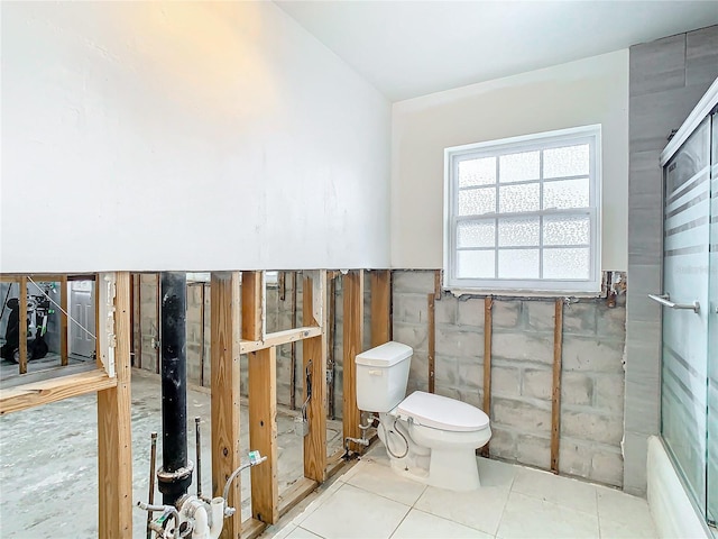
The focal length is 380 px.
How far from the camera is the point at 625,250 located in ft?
7.47

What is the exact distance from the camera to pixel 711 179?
1423mm

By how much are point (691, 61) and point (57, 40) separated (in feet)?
9.53

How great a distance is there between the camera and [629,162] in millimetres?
2252

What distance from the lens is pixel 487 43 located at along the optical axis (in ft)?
7.22

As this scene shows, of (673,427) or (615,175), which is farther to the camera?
(615,175)

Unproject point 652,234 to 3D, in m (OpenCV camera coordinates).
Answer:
(1.67, -0.20, 2.18)

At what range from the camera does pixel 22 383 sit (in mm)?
1209

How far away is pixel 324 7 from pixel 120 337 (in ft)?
5.78

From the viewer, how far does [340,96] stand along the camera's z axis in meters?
2.41

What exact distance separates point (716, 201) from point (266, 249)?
180 centimetres

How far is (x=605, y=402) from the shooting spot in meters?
2.35

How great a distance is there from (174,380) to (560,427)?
2306 mm

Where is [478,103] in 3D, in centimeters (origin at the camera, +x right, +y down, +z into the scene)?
(84, -116, 270)

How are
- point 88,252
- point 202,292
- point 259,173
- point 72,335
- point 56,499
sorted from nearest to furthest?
point 88,252 → point 259,173 → point 56,499 → point 202,292 → point 72,335

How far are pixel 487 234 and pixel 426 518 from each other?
1.82 m

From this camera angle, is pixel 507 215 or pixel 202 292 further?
pixel 202 292

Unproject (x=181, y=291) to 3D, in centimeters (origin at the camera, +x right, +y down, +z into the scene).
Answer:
(-70, 9, 152)

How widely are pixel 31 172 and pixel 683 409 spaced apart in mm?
2606

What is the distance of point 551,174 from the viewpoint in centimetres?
255

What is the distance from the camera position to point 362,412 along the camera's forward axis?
113 inches

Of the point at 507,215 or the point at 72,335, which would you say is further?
the point at 72,335

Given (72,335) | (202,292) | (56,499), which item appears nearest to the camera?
(56,499)
